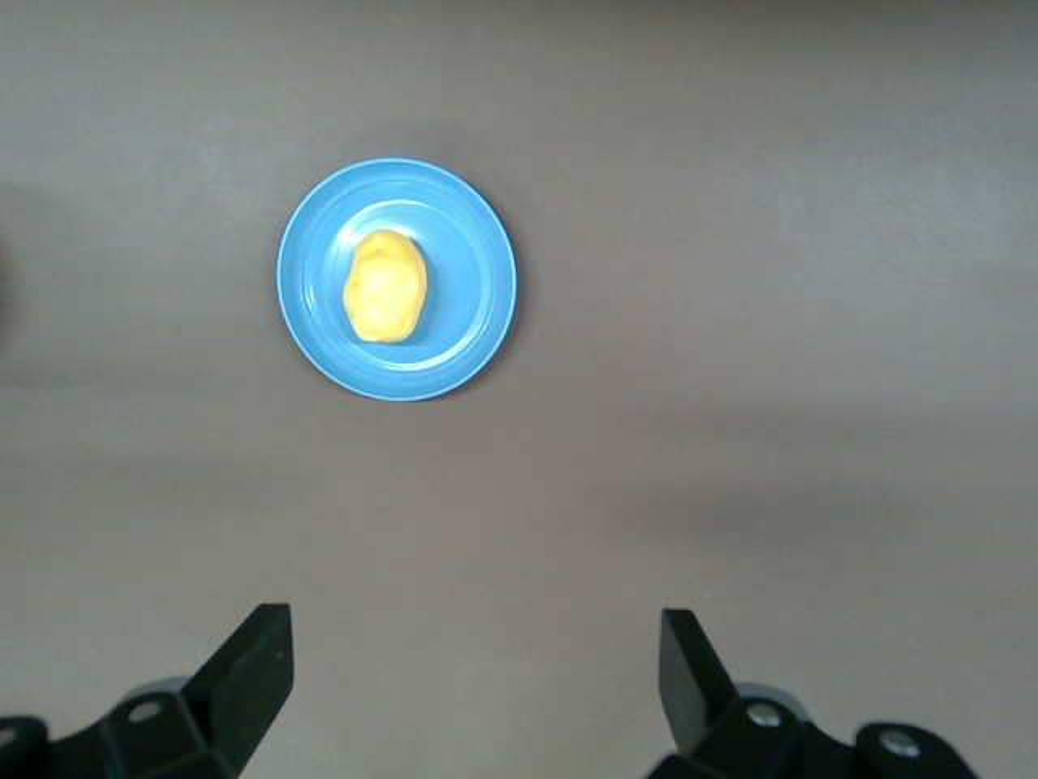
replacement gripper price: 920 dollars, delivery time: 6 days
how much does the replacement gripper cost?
the replacement gripper costs 920 dollars.
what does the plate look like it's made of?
it looks like it's made of shiny plastic.
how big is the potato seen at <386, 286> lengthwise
About 3.5 in.
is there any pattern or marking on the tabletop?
no, it's a plain greyish surface with just some soft shadows on it.
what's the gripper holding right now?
nothing, it's open and empty
